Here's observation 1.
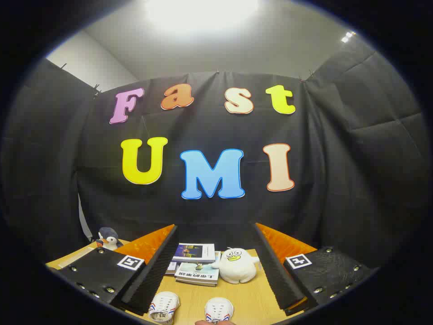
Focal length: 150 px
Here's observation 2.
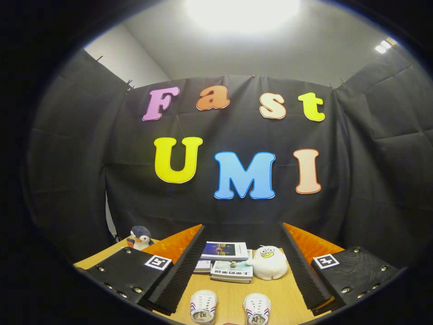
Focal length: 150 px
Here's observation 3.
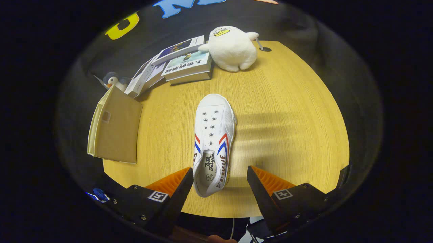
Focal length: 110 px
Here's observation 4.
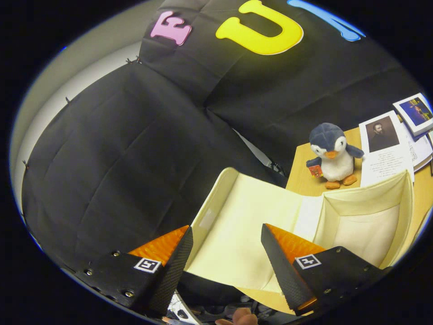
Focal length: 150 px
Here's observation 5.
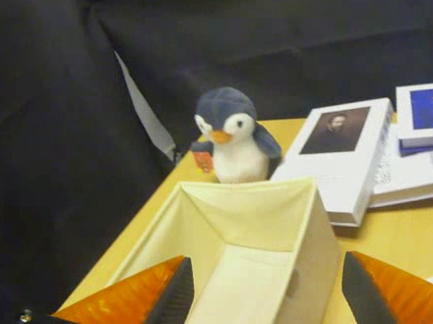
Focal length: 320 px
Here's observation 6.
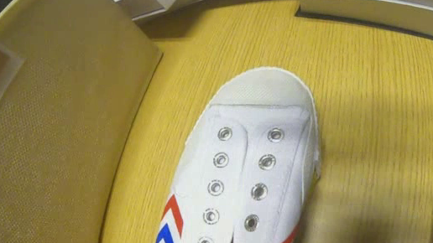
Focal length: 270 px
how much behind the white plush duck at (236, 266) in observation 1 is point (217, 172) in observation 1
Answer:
about 17.2 in
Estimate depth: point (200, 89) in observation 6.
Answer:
about 10.4 in
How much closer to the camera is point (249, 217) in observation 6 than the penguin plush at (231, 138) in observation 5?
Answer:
16.6 in
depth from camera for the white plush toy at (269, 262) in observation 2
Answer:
about 16.7 in
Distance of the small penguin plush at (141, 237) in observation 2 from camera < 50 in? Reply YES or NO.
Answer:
YES
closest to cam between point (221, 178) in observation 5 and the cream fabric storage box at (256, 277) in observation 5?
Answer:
the cream fabric storage box at (256, 277) in observation 5
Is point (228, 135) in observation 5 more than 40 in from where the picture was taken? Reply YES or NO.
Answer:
NO
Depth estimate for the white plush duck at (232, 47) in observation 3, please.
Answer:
about 9.0 in
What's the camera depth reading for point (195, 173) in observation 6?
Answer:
about 6.0 in
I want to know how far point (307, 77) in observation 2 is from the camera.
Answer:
about 72.9 in
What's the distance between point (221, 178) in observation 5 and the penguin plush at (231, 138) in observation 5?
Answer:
about 4.9 in
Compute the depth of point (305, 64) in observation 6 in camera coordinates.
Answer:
about 9.1 in
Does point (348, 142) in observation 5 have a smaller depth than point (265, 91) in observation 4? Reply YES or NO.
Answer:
YES
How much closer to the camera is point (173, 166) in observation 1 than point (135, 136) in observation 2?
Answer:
7.0 in
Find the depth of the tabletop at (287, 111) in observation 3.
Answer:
about 9.3 in
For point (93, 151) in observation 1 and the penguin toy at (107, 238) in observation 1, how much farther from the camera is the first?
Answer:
about 17.0 in
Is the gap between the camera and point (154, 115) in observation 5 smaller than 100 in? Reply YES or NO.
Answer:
YES
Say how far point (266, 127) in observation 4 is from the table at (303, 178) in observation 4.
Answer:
about 17.2 in
